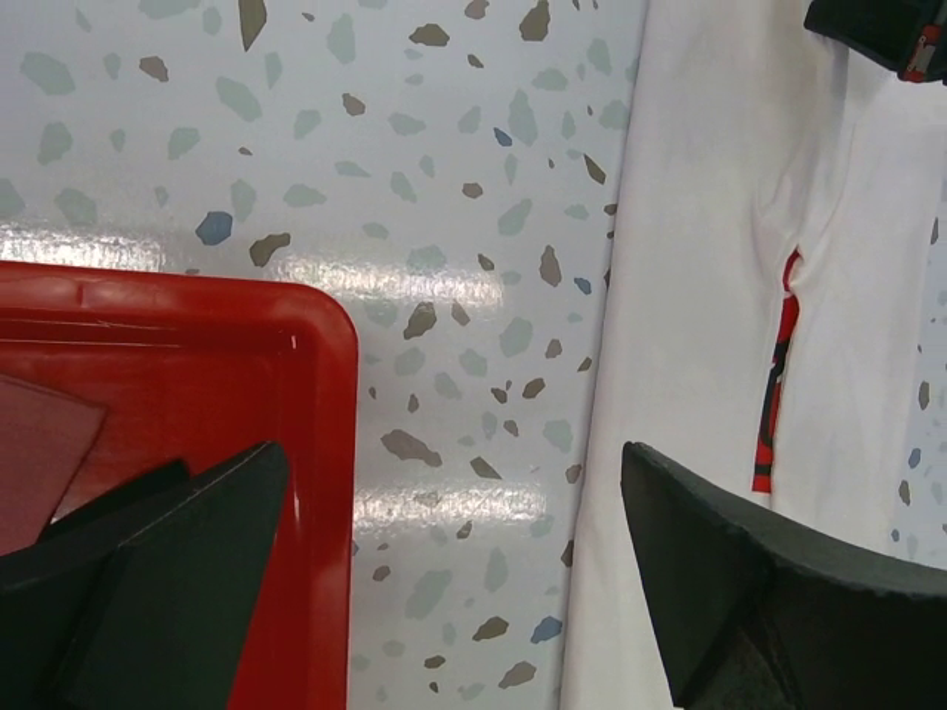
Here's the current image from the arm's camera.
sideways move needed to align with the cloth seen at (777, 147)? Tell me briefly.
=> About 191 millimeters to the right.
Is the cloth seen at (777, 147) still farther away than 500 millimeters along the line the tool tip is pointing?
=> nope
